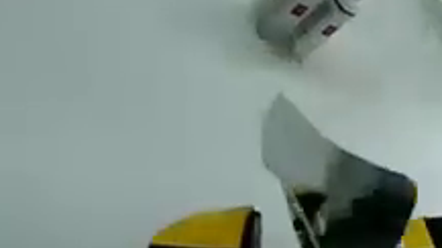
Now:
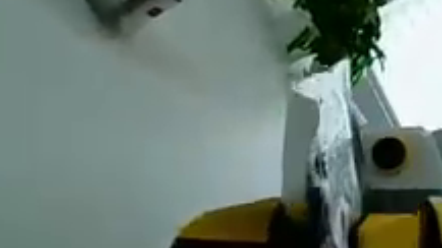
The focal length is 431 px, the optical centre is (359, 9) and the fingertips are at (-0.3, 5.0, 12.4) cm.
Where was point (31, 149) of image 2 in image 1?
[215, 181]
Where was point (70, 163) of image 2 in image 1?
[257, 189]
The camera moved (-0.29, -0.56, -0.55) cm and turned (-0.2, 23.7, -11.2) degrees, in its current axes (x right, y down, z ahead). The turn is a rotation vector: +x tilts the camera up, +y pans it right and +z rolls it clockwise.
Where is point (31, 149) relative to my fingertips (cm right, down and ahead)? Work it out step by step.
In image 1: (215, 181)
Lens distortion: too large to triangulate
Depth ≈ 21.6 cm
Right of the camera ≈ -22.2 cm
Down from the camera ≈ 9.5 cm
From the fingertips = (right, down, depth) - fingertips = (-22.2, 9.5, 21.6) - (-0.3, 5.0, 12.4) = (-21.9, 4.5, 9.2) cm
Between the fingers? no
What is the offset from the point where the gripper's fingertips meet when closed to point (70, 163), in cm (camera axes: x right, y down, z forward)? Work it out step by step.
In image 1: (257, 189)
Lens distortion: too large to triangulate
Depth ≈ 24.9 cm
Right of the camera ≈ -21.3 cm
Down from the camera ≈ 11.4 cm
From the fingertips = (right, down, depth) - fingertips = (-21.3, 11.4, 24.9) - (-0.3, 5.0, 12.4) = (-21.0, 6.4, 12.5) cm
Between the fingers? no
